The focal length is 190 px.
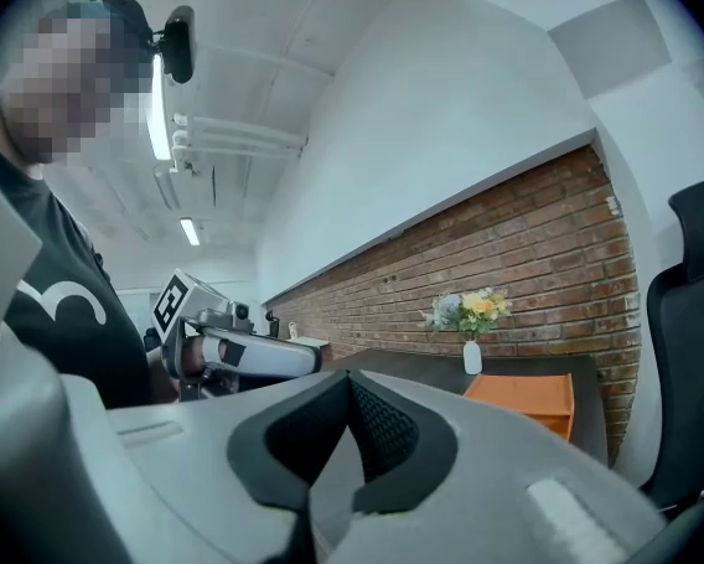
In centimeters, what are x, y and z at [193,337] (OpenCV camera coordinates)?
(-14.9, 5.2, 14.1)

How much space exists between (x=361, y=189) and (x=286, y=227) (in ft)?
4.690

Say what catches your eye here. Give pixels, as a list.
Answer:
- box [524, 397]

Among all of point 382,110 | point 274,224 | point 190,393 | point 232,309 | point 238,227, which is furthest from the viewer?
point 238,227

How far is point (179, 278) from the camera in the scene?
0.148m

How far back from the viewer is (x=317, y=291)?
1.896 metres

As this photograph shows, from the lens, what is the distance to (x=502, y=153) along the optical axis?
0.443 metres

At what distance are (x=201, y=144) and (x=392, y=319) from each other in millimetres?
2291

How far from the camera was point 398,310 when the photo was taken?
1054 millimetres

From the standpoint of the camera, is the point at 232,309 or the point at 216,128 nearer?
the point at 232,309

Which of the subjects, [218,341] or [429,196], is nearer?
[218,341]

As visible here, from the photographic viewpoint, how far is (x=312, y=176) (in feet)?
5.019

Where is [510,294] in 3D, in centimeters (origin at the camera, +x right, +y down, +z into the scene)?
(59.5, 4.5, 58.5)

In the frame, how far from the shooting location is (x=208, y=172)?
68.14 inches

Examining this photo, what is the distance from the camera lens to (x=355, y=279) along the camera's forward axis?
4.490 ft

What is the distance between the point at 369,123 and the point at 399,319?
3.806ft

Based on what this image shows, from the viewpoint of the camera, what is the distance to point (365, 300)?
4.236 ft

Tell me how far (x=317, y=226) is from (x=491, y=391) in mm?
1489
